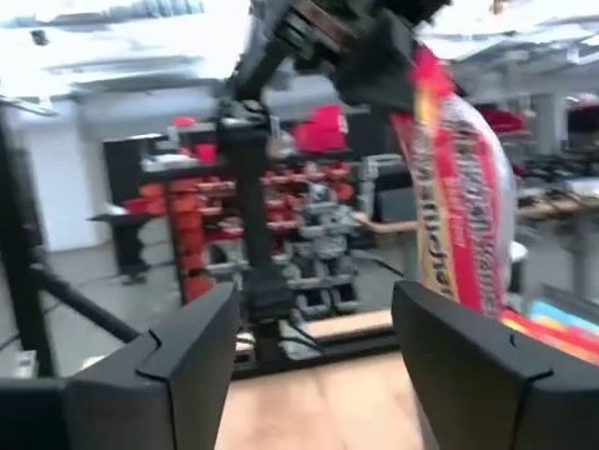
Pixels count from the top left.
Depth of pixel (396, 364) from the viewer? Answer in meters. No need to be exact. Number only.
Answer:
0.7
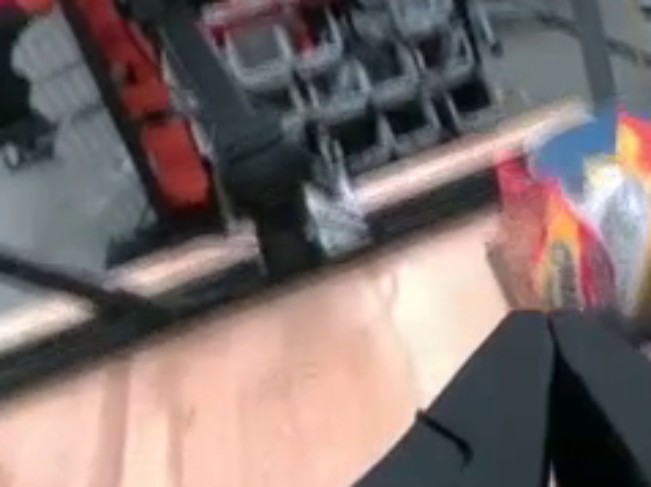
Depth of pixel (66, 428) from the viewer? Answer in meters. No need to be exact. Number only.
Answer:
0.8
